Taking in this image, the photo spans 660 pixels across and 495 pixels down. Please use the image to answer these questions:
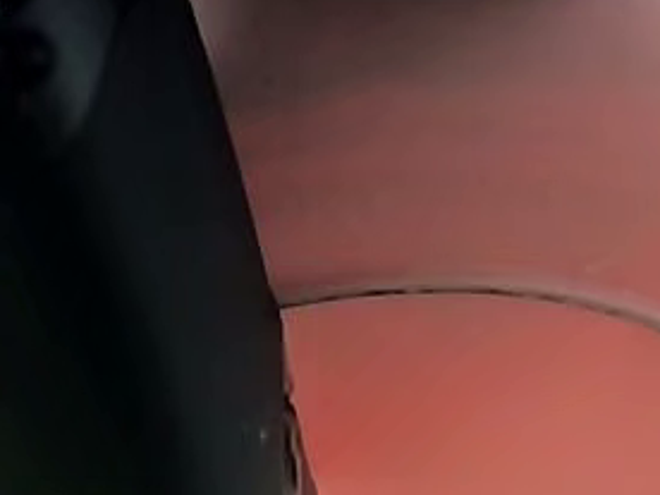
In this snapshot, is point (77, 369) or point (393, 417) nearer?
point (77, 369)

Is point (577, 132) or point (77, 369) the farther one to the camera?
point (577, 132)

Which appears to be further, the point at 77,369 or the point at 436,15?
the point at 436,15

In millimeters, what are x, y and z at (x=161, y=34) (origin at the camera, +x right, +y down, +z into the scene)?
(-14, -18, 59)

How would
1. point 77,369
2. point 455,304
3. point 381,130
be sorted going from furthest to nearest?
1. point 455,304
2. point 381,130
3. point 77,369

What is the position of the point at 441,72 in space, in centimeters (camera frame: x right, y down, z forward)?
(1.3, -2.0, 8.2)

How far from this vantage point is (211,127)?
6.9 centimetres

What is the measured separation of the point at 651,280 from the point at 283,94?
0.051 m

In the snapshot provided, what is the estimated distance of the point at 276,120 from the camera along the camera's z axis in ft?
0.266

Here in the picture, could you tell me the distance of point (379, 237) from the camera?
82mm

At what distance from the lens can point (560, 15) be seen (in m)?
0.083

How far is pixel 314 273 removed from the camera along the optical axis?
0.272ft

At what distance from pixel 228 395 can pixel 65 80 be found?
34mm

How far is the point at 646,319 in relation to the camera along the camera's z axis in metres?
0.094

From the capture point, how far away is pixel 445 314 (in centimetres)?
12.5

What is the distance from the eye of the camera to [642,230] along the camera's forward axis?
88 millimetres

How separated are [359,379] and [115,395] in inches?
3.34

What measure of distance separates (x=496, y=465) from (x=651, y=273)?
2.97 inches

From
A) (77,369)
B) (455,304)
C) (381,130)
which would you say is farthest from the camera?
(455,304)

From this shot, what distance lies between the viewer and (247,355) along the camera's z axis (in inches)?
2.92

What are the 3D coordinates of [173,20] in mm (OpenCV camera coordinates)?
(-14, -20, 62)

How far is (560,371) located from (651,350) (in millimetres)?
19
